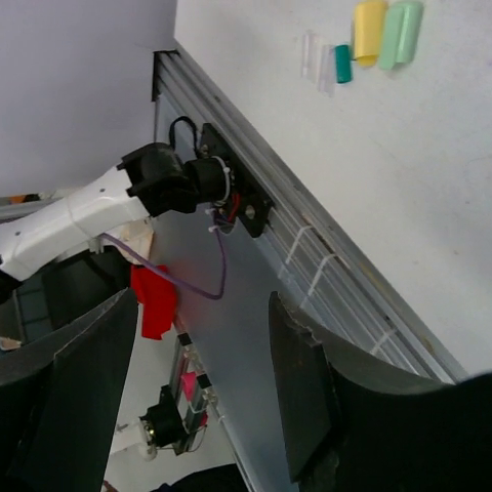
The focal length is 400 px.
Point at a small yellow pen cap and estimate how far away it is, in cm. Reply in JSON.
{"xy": [364, 26], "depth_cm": 30.6}
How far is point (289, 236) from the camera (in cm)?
49.8
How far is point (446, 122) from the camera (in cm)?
28.5
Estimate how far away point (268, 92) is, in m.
0.47
